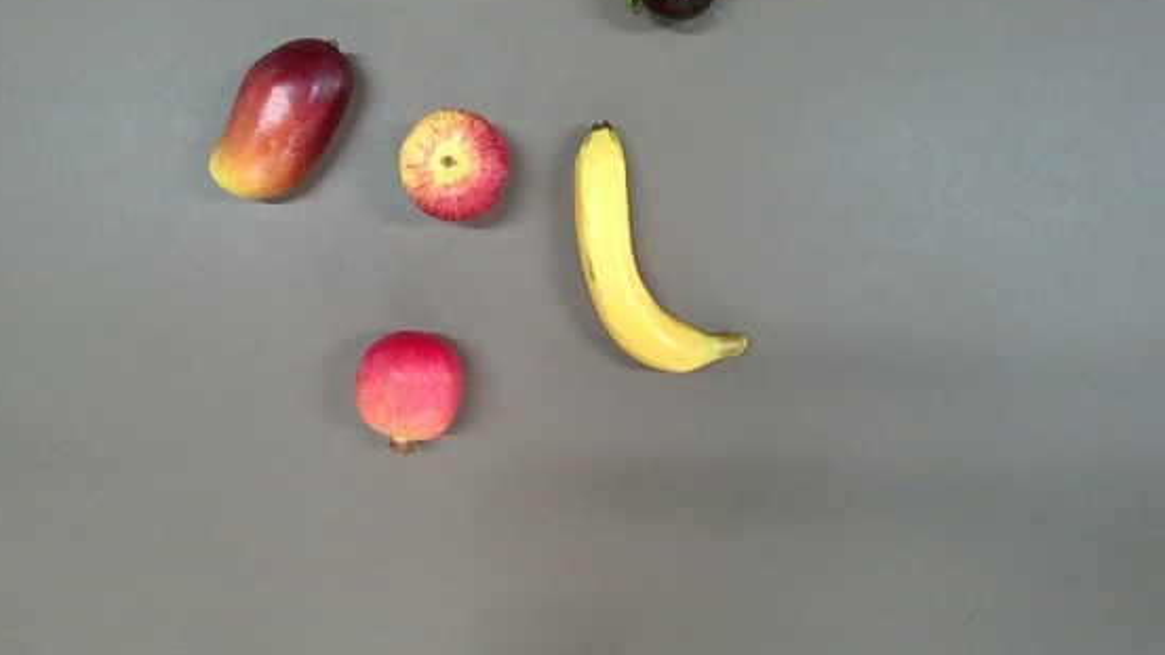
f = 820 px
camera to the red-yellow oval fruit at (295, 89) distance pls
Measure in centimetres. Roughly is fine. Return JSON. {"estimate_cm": 53}
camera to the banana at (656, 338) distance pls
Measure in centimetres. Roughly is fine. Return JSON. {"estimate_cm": 57}
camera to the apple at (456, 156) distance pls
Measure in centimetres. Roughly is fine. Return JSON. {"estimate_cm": 53}
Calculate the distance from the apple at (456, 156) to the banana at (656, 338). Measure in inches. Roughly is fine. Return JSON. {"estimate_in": 7}
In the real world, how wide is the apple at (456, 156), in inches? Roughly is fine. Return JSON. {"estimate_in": 3}
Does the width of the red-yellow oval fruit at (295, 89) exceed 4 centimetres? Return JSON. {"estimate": true}
